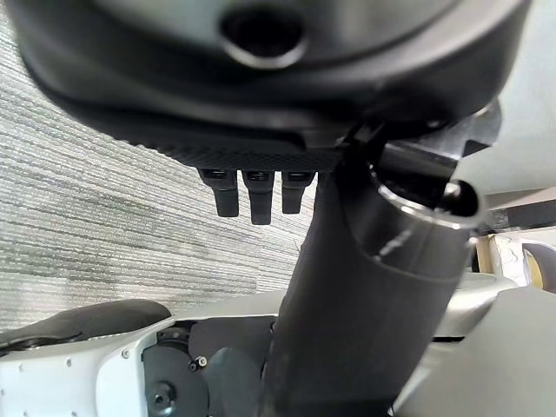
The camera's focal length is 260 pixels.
The distance from the camera to point (218,348) is 117 mm.
From the lens, point (488,326) is about 103 mm away.
Looking through the camera, point (319,316) is about 77 mm away.
